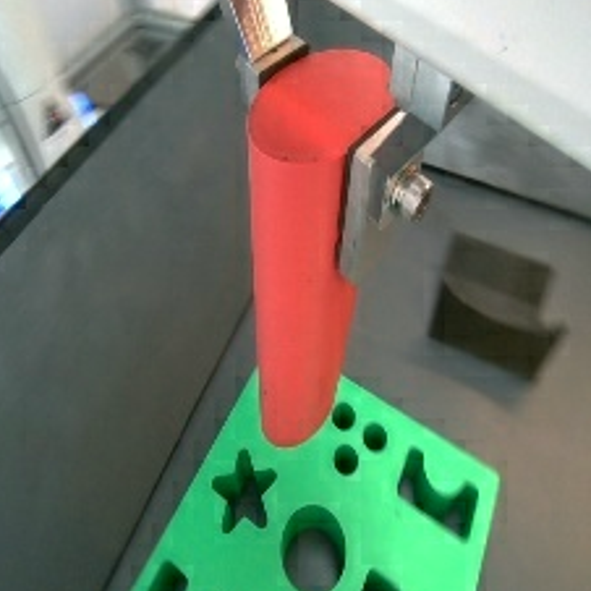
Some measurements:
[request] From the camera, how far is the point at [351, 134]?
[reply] approximately 126 mm
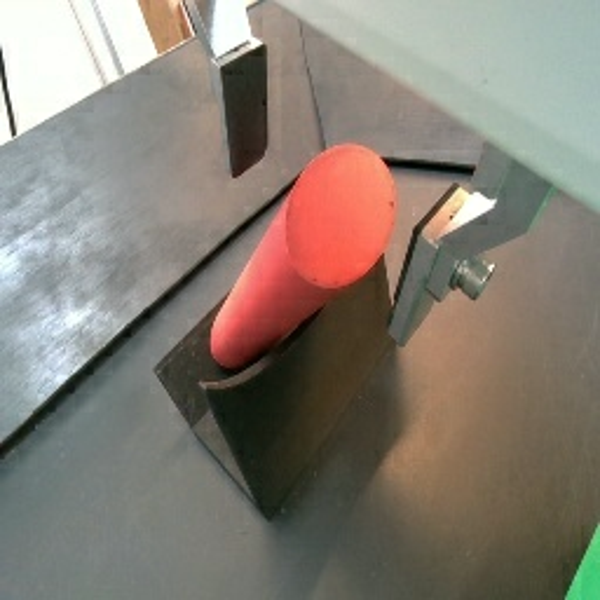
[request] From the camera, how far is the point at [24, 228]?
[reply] approximately 348 mm
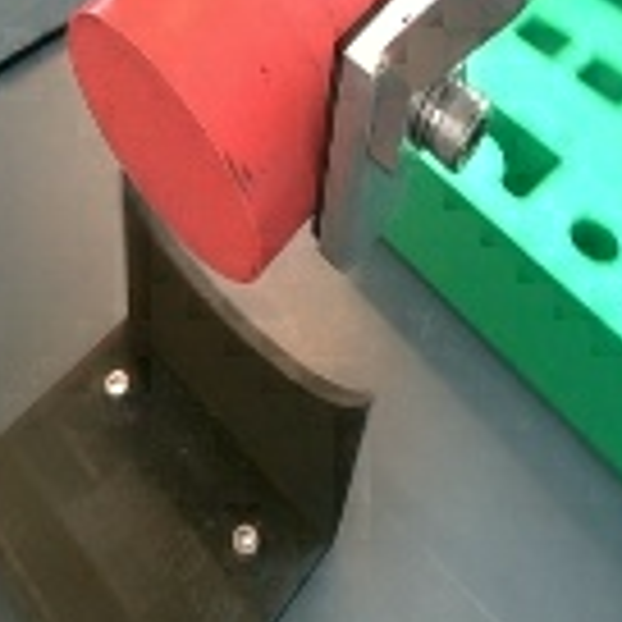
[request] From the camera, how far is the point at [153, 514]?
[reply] approximately 280 mm
